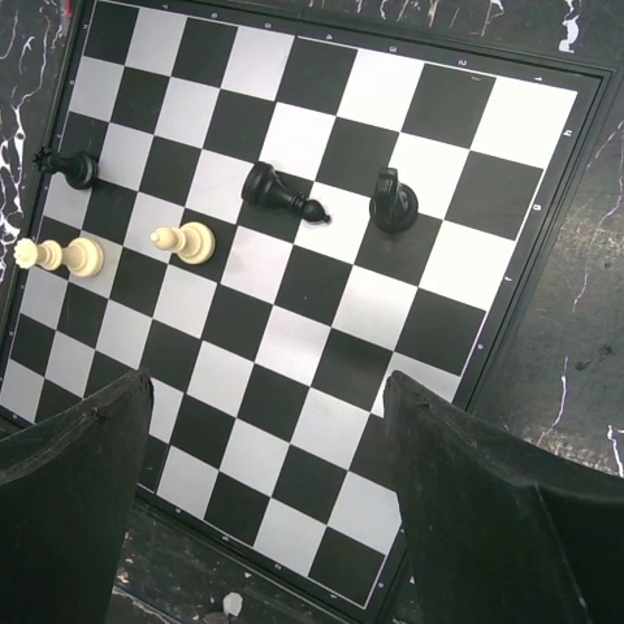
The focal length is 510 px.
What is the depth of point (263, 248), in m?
0.289
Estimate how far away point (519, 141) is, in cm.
23.9
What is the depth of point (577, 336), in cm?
25.3
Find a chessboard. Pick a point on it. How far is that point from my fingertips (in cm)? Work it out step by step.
Where the fingertips would meet: at (264, 385), depth ≈ 14.9 cm
Chessboard: at (271, 343), depth ≈ 29.1 cm
Forward = object depth − fingertip depth = 29.1 − 14.9 = 14.2 cm
Right of the fingertips ≈ 0.2 cm
Down from the fingertips ≈ -0.5 cm
Distance = √(forward² + right² + down²) = √(14.2² + 0.2² + (-0.5)²) = 14.2 cm
